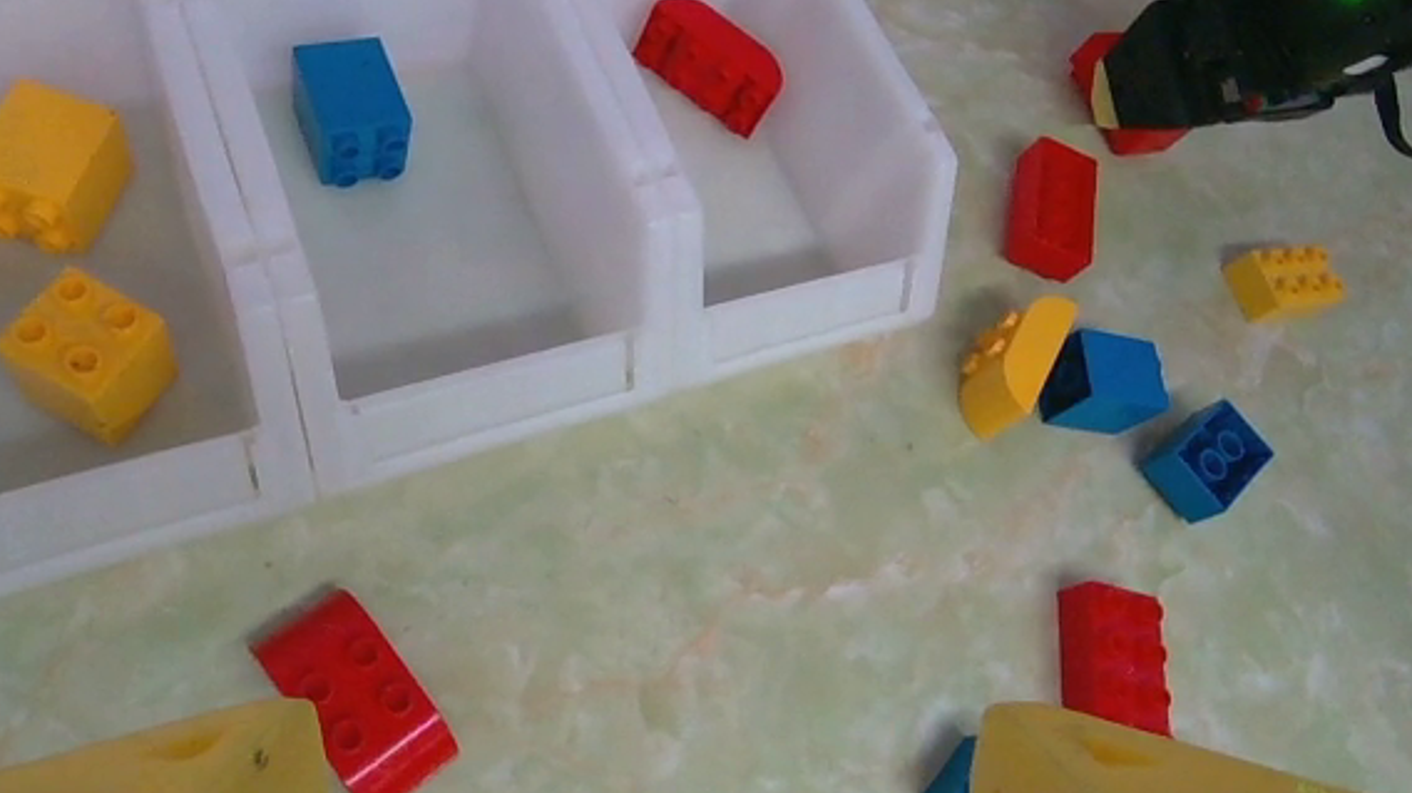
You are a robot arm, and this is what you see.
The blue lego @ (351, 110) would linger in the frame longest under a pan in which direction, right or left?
Left
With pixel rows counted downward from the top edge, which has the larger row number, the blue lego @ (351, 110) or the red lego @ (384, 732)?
The red lego
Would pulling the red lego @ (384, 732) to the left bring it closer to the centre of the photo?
No
